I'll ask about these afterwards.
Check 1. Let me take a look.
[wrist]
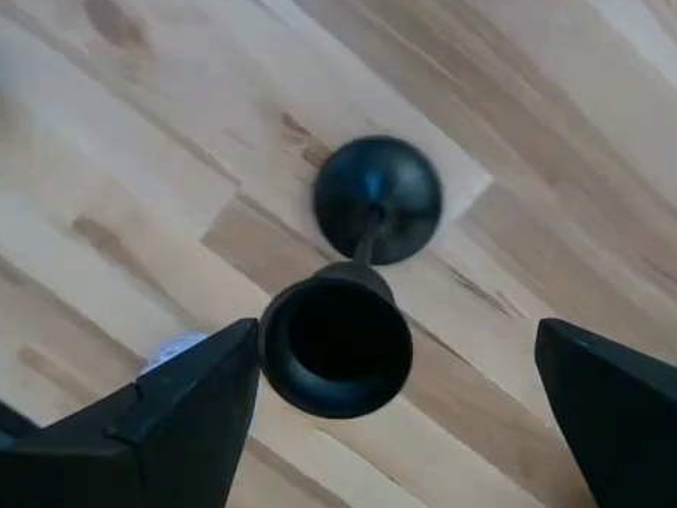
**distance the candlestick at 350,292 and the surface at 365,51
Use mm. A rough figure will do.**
177 mm

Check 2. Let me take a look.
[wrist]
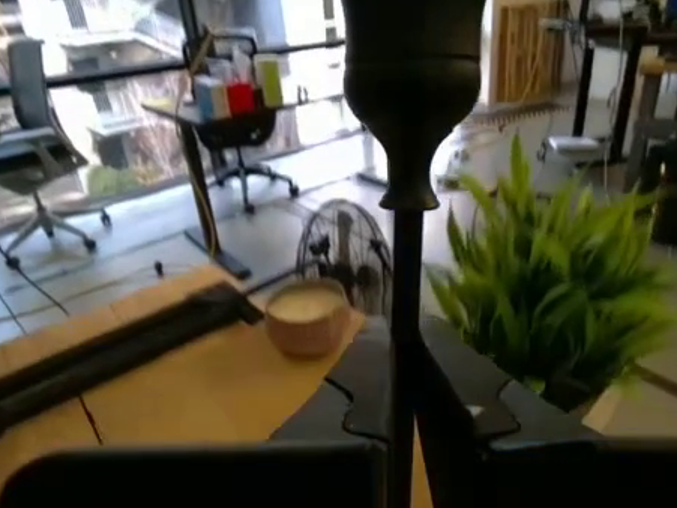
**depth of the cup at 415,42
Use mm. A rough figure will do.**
81 mm

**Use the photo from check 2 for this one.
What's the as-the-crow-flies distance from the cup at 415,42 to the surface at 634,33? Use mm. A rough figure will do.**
3327 mm

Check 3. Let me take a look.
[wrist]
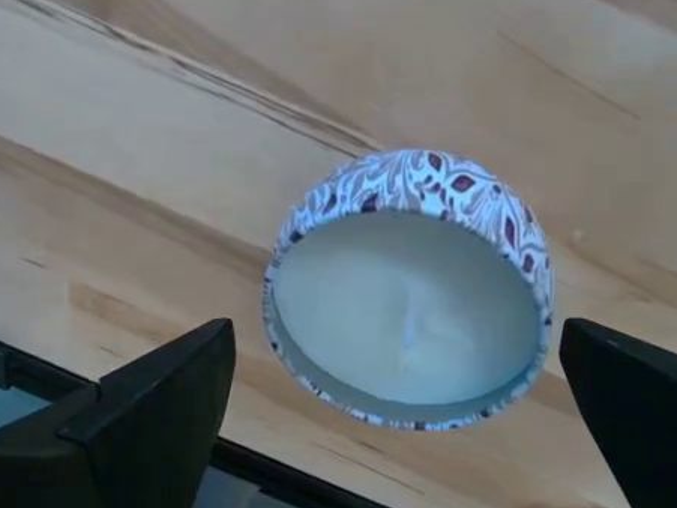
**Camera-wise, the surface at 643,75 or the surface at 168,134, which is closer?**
the surface at 643,75

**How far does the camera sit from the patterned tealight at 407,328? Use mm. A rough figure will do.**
109 mm

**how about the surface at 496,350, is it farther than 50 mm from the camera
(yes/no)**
yes

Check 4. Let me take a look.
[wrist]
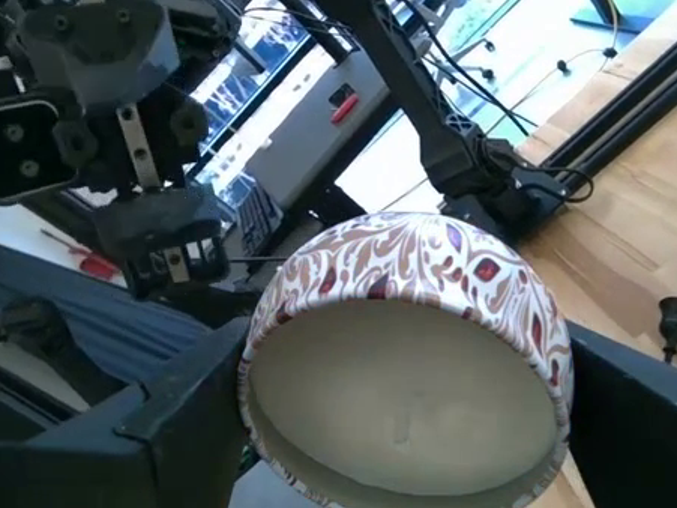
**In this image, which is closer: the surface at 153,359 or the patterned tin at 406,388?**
the patterned tin at 406,388

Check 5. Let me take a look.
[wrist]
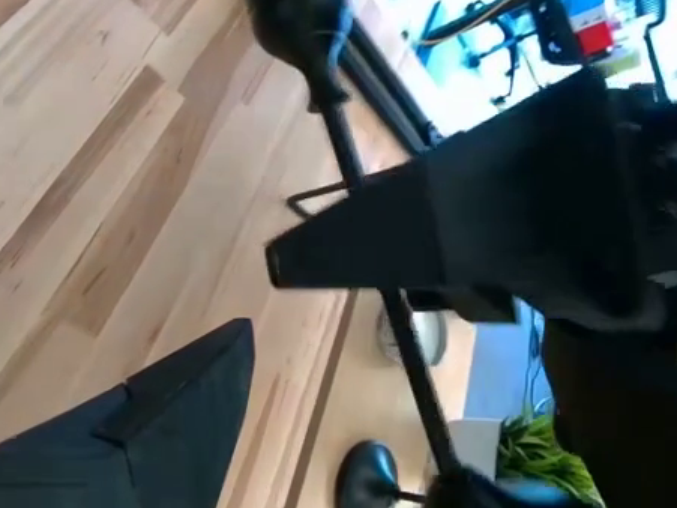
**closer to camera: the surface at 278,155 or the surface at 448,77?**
the surface at 278,155

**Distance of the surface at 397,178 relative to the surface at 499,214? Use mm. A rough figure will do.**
26 mm

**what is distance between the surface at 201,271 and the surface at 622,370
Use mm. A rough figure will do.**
426 mm

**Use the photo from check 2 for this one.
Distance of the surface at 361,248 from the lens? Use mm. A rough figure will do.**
1916 mm

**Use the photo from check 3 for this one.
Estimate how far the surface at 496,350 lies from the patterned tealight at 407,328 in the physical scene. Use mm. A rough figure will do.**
20 mm

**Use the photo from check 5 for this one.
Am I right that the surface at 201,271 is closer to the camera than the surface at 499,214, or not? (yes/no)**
no

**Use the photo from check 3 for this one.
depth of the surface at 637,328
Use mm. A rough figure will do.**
125 mm

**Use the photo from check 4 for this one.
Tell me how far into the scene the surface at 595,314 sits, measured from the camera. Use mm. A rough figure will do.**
484 mm

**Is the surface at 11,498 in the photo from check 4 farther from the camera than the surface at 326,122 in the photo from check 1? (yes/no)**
no

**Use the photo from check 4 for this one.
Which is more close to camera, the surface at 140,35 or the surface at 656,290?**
the surface at 140,35

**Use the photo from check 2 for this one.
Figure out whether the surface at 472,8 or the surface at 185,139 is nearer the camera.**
the surface at 472,8

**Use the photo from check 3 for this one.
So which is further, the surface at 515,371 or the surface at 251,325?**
the surface at 251,325

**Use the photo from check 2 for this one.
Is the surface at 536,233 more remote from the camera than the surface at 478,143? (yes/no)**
no

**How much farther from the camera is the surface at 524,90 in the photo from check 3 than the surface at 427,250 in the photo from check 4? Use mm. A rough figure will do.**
24 mm

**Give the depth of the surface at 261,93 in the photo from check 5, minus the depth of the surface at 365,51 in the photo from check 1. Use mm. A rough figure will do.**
311 mm

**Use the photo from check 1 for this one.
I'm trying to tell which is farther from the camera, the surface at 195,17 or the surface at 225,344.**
the surface at 195,17

